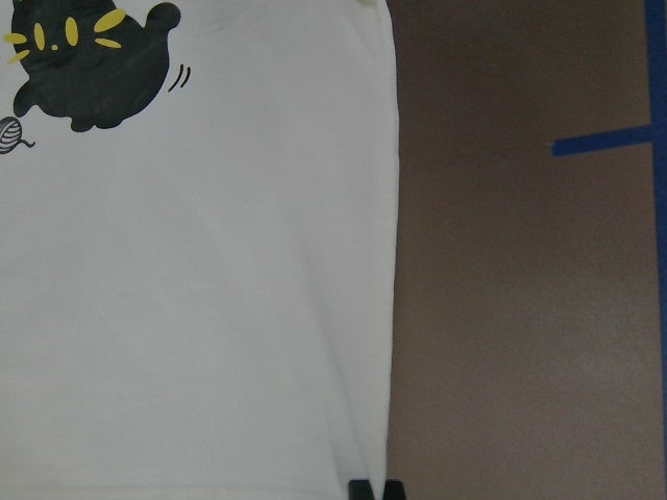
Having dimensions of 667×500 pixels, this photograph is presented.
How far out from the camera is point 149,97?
1.126 ft

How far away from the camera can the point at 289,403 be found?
30.9 cm

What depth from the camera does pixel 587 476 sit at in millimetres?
316

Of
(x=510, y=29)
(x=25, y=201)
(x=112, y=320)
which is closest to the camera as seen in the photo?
(x=510, y=29)

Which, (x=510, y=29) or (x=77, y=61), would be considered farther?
(x=77, y=61)

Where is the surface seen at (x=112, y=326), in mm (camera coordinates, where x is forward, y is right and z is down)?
(352, -163, 57)

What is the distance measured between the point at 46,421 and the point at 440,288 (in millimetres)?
312

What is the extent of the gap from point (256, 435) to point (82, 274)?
180mm

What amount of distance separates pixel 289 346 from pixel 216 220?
0.323ft

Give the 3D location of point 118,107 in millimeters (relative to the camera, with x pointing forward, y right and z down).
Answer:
(351, -158, -103)

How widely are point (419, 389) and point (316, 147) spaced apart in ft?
0.60

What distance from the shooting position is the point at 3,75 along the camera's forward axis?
0.37 m

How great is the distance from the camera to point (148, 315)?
344mm

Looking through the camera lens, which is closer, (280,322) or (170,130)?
(280,322)

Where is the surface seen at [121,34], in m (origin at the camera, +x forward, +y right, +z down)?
(0.341, -0.151, -0.152)

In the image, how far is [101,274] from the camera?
0.36m

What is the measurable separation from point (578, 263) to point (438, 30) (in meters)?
0.17

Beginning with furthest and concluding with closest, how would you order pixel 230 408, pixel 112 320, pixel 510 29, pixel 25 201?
pixel 25 201, pixel 112 320, pixel 230 408, pixel 510 29

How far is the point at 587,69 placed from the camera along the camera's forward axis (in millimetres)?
278

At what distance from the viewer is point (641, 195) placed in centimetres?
28.5

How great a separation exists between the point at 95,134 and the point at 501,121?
11.32 inches

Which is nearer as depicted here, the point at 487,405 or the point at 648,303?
the point at 648,303

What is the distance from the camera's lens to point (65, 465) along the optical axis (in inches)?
14.17
